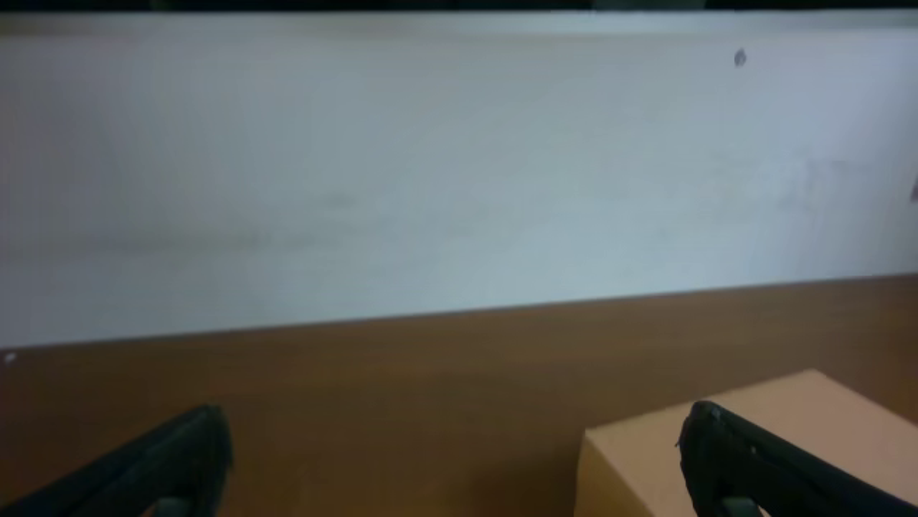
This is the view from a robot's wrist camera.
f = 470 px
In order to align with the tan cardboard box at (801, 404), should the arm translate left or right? Right.
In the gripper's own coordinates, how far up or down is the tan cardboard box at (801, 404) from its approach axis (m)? Down: 0.154 meters.
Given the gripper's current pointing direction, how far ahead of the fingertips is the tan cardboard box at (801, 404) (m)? 0.169 meters.
